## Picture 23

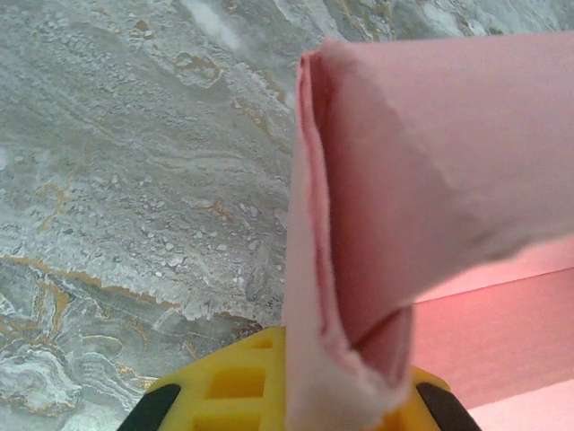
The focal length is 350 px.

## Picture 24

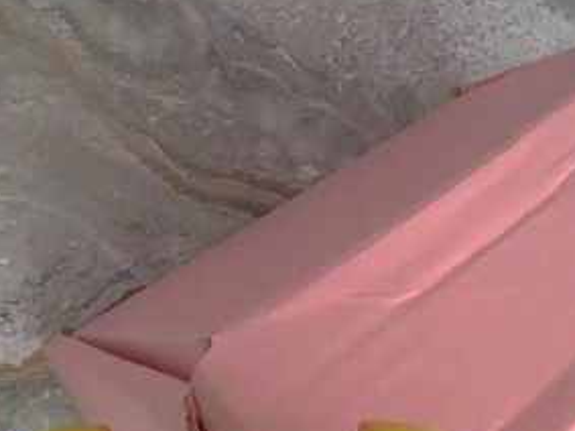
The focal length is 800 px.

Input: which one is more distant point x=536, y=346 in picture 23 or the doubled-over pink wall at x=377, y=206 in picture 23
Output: point x=536, y=346 in picture 23
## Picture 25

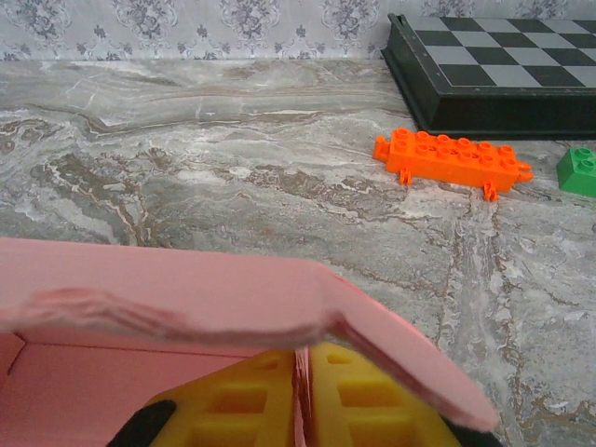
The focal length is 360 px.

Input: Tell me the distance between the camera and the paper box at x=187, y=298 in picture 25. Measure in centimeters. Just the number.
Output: 5.2
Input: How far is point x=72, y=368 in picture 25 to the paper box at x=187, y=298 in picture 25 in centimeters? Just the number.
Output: 16.0
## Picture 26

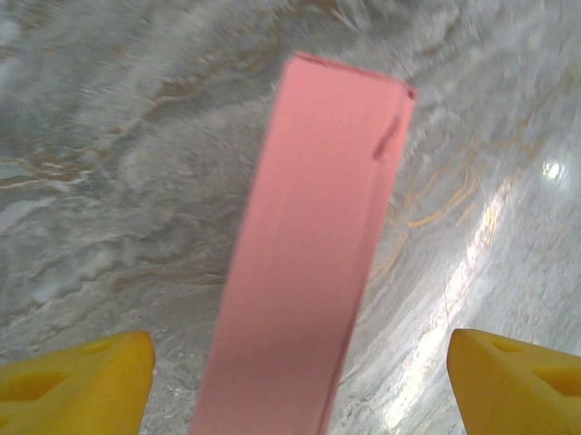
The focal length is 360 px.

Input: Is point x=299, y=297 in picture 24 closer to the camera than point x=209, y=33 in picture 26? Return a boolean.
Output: true
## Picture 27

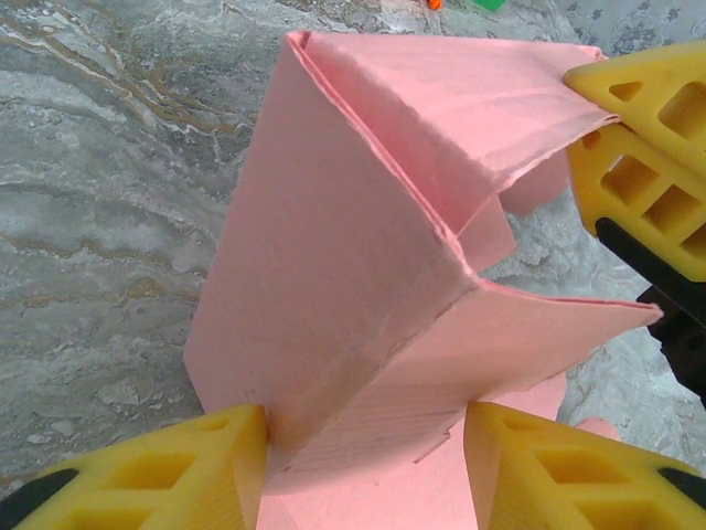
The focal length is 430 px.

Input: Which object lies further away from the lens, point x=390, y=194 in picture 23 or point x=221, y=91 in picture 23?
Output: point x=221, y=91 in picture 23
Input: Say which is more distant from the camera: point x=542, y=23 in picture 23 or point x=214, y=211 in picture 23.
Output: point x=542, y=23 in picture 23
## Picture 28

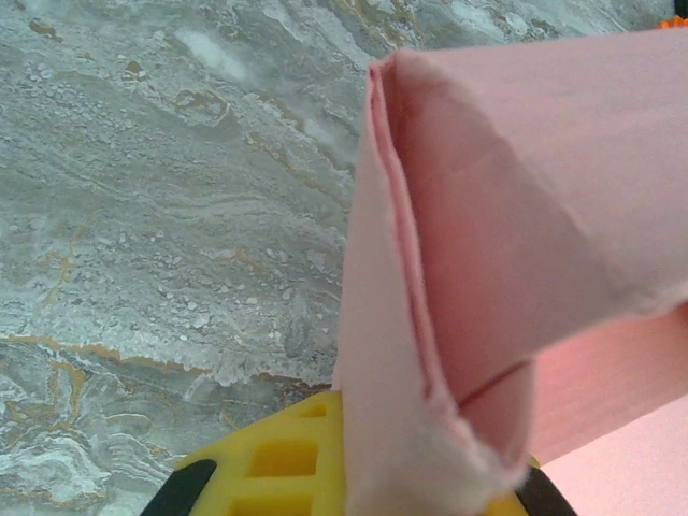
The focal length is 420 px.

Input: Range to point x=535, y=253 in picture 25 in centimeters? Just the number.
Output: 24.1
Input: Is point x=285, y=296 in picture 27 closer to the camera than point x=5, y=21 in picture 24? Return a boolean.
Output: true
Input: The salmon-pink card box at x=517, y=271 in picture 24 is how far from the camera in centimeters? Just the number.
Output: 12.2
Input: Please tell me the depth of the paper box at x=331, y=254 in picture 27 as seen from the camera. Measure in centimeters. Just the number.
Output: 6.5
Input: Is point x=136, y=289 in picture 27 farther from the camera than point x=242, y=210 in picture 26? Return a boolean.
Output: false
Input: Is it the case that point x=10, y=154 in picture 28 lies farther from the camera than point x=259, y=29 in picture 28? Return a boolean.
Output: false
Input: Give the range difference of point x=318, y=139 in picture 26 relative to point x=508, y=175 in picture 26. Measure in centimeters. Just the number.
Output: -10.6
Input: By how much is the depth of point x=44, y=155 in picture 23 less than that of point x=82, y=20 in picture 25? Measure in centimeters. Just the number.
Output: 25.5
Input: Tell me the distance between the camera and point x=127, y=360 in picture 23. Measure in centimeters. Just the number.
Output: 15.5
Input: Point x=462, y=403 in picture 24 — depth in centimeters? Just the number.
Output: 11.0
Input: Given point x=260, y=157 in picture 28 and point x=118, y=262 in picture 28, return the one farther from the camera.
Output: point x=260, y=157 in picture 28
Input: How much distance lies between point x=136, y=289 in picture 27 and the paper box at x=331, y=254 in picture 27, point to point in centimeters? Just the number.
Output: 10.4
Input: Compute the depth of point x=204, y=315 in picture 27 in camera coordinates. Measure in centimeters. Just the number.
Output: 11.2
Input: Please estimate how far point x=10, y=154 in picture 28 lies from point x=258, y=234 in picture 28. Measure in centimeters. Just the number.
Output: 9.7
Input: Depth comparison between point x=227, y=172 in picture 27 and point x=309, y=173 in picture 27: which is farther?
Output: point x=227, y=172 in picture 27
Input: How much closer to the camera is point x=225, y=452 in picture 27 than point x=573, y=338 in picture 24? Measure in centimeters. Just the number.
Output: 4.9
